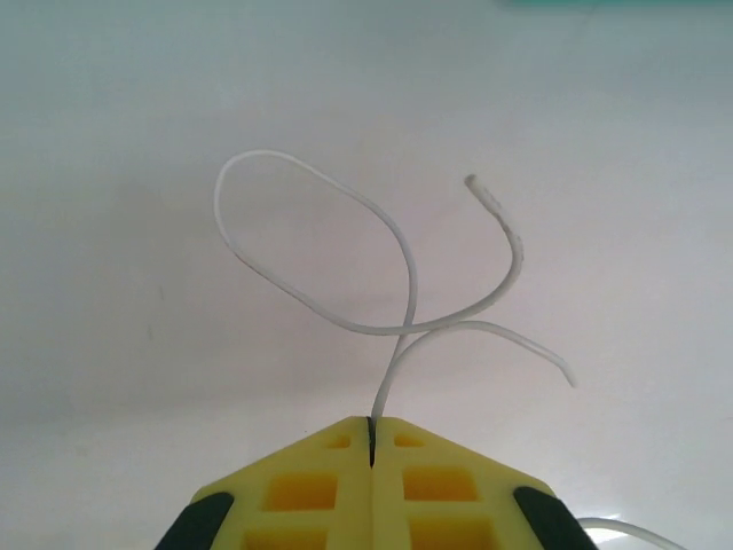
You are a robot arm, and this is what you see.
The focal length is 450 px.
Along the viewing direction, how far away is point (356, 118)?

19.7 cm

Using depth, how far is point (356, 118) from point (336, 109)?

1.0 cm

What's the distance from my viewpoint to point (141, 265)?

17.8 cm

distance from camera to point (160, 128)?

18.7 cm

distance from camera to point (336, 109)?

19.7 cm

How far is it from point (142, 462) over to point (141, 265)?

7.5 cm

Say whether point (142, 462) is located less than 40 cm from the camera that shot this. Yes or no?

yes

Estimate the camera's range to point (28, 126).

18.1 cm

